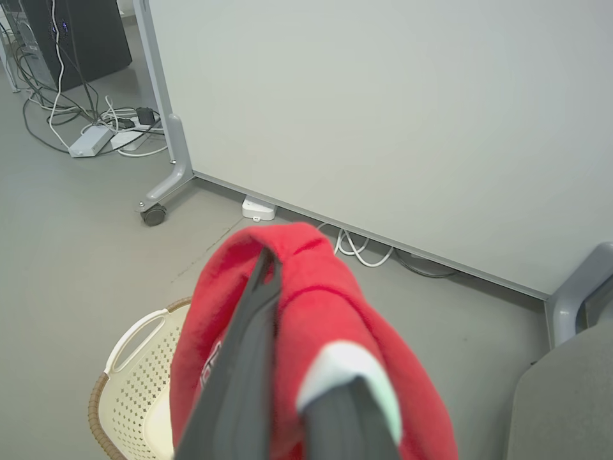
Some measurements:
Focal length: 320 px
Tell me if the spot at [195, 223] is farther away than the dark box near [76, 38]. no
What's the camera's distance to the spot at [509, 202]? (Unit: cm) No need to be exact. 56 centimeters
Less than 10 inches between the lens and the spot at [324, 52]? no
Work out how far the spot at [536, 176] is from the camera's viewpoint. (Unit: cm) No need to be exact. 51 centimeters
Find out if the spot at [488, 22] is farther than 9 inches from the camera yes
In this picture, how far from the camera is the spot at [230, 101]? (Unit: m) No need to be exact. 0.68 meters
